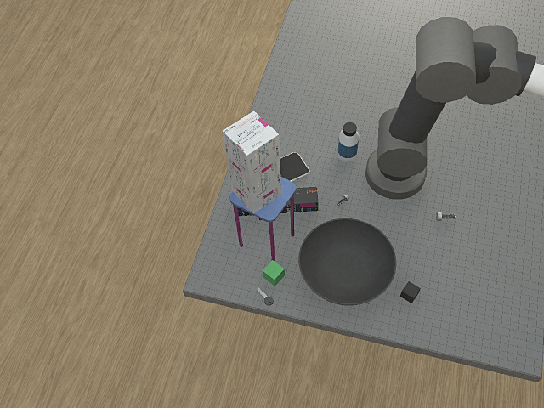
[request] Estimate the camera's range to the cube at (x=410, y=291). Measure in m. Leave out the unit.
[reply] 1.27
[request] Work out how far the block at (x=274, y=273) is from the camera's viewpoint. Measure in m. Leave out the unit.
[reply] 1.29
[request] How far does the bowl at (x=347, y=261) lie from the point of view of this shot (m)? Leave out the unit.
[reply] 1.33
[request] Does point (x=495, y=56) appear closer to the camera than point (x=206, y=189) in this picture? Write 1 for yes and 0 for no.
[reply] 1
